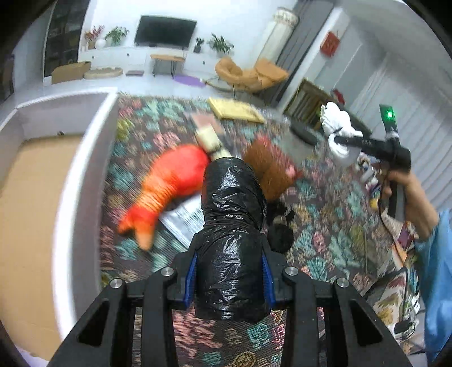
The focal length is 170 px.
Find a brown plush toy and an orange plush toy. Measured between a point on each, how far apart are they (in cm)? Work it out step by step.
Brown plush toy: pixel (271, 169), depth ≈ 30.7 cm
Orange plush toy: pixel (172, 189), depth ≈ 23.7 cm
Offset across the image ≈ 16.1 cm
Depth offset = 30.7 - 23.7 = 7.0 cm
Total distance = √(offset across the image² + depth offset²) = √(16.1² + 7.0²) = 17.6 cm
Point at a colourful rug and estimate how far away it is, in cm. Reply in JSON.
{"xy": [325, 214], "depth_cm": 39.7}
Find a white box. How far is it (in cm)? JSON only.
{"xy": [84, 175], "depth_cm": 14.6}
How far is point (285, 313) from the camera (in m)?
0.214
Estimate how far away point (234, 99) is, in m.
2.072
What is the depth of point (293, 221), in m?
0.341
